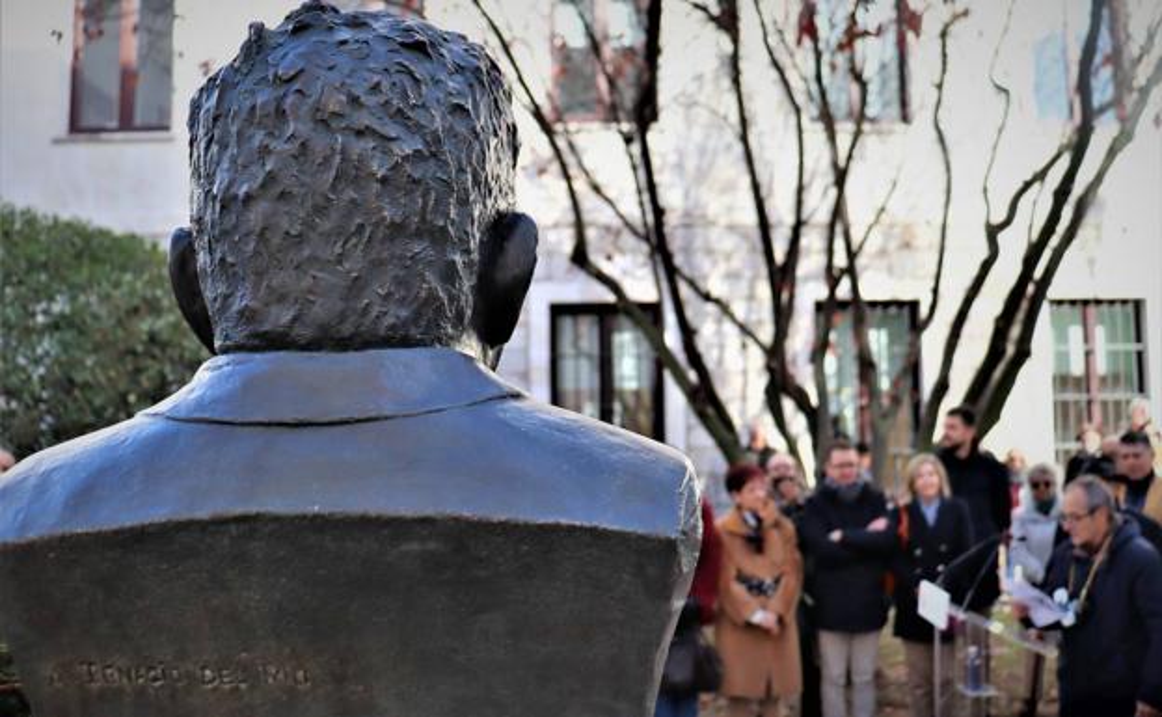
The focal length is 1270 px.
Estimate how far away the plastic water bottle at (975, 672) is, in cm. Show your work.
Edges: (974, 644), (973, 695)
True size ≈ 27.2 cm
Apparent size = √((974 - 973)² + (695 - 644)²) = 51 px
Depth = focal length × true size / apparent size = 1270 × 27.2 / 51 = 677.3 cm
